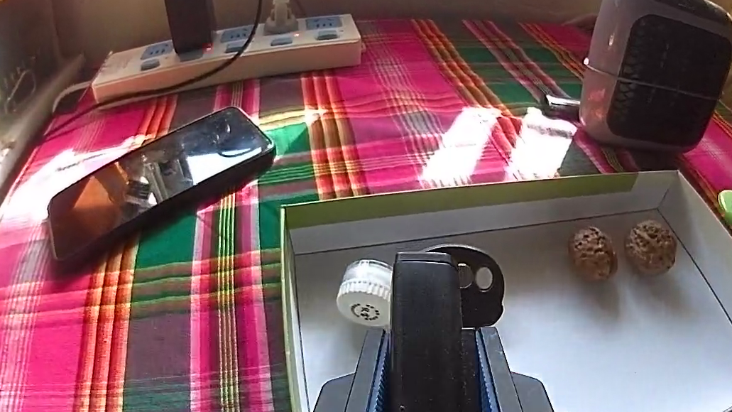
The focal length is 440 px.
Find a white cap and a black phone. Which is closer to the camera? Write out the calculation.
White cap: pixel (364, 290), depth ≈ 17.7 cm
Black phone: pixel (214, 155), depth ≈ 25.2 cm
Comparison: 17.7 < 25.2
Closer to the camera: white cap
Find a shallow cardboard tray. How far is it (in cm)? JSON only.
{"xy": [648, 357], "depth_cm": 19.6}
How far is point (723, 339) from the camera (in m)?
0.204
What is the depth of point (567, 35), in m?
0.493
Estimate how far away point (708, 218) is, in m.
0.227
